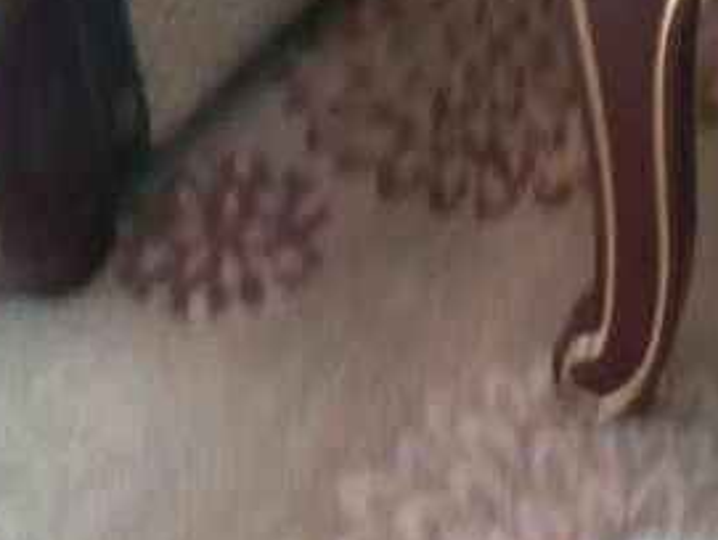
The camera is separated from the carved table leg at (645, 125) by 61.5 centimeters.
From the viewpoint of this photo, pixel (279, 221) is 94.1 centimeters away.
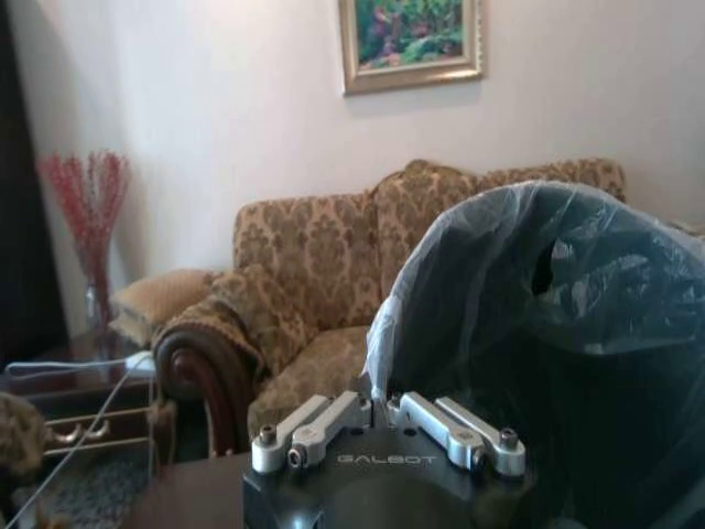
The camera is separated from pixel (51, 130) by 208.2 centimeters.
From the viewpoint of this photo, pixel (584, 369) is 28.7 centimeters away.
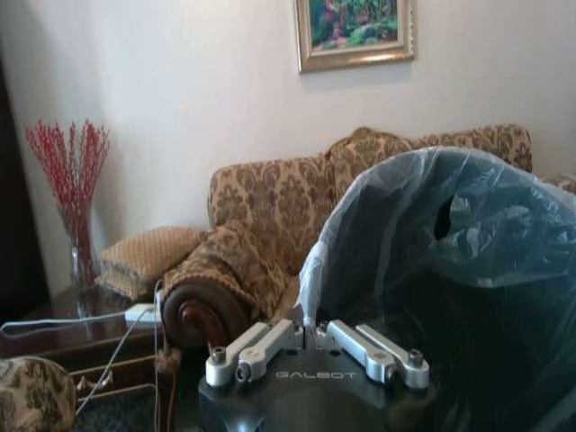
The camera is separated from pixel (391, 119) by 207.8 centimeters.
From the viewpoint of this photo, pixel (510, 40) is 210.1 centimeters away.
